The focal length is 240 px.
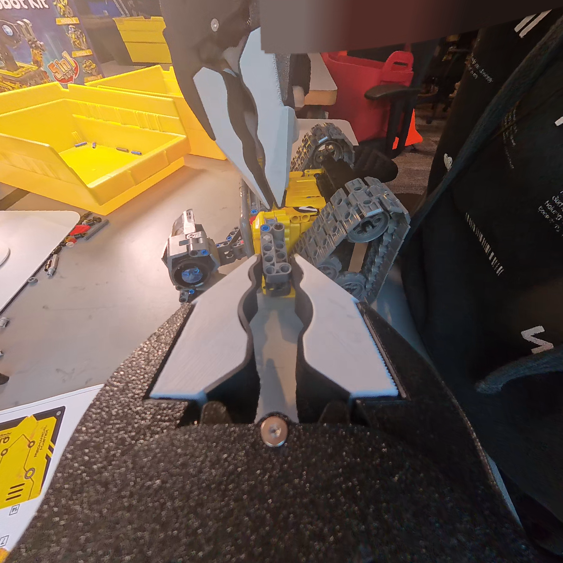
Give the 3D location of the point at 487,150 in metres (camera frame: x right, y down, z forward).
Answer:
(0.146, -0.093, 0.168)

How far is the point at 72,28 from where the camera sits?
0.486 meters

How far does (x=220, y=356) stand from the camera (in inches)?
2.89

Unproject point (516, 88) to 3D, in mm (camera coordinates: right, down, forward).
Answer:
(137, -113, 138)

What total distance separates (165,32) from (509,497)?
1.244 feet

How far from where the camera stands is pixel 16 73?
17.48 inches

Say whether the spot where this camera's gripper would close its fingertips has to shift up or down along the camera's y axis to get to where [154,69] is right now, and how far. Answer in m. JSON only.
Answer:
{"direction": "up", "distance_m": 0.483}

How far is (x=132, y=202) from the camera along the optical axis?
37.5cm

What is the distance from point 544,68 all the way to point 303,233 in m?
0.160

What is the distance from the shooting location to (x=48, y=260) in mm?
291

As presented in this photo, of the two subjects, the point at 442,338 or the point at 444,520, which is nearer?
the point at 444,520

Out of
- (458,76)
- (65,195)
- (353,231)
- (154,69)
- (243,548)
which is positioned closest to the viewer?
(243,548)

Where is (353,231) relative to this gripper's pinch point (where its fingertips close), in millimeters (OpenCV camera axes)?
(47, -19, 3)

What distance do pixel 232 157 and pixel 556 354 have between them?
22.5 cm

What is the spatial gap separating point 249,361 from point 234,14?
0.192 meters

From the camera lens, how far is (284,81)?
142mm

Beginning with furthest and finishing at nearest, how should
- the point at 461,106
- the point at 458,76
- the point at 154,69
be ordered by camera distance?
the point at 458,76 > the point at 154,69 > the point at 461,106

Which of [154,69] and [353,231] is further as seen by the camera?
[154,69]

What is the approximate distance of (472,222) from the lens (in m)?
0.182

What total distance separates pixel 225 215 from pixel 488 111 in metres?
0.298

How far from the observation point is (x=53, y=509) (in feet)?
0.145

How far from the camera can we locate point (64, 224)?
331mm

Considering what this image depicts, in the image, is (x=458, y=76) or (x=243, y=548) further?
(x=458, y=76)

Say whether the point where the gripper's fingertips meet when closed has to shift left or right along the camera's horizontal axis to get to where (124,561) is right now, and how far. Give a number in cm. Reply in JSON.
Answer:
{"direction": "left", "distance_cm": 2.4}

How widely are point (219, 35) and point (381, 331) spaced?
0.651 ft

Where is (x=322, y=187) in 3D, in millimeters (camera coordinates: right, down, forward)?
(37, -83, 210)

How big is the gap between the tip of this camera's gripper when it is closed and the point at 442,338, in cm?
16.0
